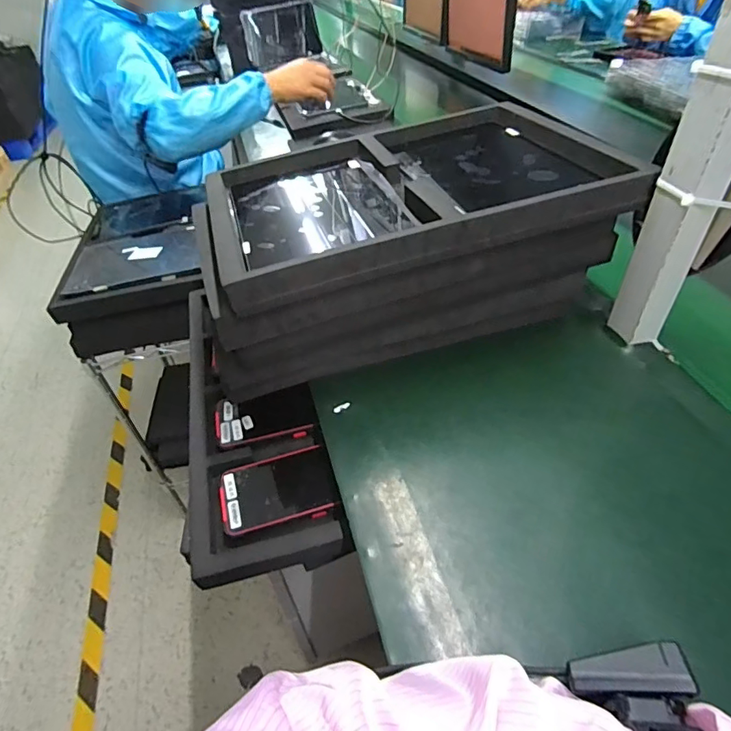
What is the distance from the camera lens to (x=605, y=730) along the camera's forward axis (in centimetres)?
26.5

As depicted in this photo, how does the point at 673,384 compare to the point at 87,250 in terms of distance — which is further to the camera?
the point at 87,250

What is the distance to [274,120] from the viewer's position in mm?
1318

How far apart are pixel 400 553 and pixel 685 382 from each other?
36.7cm

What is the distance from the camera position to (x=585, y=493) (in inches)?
17.07

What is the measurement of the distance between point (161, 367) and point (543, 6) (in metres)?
2.11

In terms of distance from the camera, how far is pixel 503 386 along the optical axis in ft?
1.76

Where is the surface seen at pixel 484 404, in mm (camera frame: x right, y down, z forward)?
(128, 41, 522)

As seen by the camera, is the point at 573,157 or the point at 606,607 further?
the point at 573,157

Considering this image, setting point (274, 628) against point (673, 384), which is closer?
point (673, 384)

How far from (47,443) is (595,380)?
5.315 ft

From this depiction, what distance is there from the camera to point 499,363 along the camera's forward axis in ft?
1.84

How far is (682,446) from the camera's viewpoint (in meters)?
0.46

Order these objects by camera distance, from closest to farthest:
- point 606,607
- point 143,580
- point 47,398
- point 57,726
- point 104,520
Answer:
point 606,607 → point 57,726 → point 143,580 → point 104,520 → point 47,398

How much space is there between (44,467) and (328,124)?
4.272 ft

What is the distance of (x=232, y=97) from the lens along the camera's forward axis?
37.62 inches

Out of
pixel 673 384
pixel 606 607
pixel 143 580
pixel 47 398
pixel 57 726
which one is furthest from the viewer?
pixel 47 398

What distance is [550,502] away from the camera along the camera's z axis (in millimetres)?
431

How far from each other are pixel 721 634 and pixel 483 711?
8.37 inches

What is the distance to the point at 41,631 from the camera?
3.601 ft

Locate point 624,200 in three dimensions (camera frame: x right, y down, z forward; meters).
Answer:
(0.252, -0.161, 0.475)

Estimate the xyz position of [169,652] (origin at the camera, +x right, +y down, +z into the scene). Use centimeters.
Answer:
(-43.4, 63.2, 104.7)

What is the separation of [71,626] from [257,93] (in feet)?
4.15
